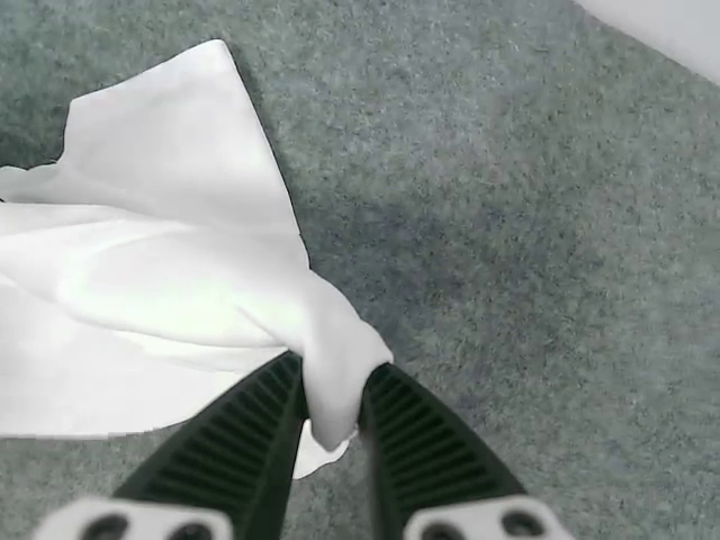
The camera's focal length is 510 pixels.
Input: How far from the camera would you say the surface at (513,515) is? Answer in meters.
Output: Close to 0.074 m.
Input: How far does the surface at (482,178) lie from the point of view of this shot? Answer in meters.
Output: About 0.307 m from the camera.
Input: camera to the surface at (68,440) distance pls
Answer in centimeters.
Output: It's 25.8 cm away.
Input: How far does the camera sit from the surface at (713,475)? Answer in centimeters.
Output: I'd say 32.9 cm.
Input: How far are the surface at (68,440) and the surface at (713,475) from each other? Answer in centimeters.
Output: roughly 38.7 cm
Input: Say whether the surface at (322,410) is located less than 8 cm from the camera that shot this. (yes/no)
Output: No
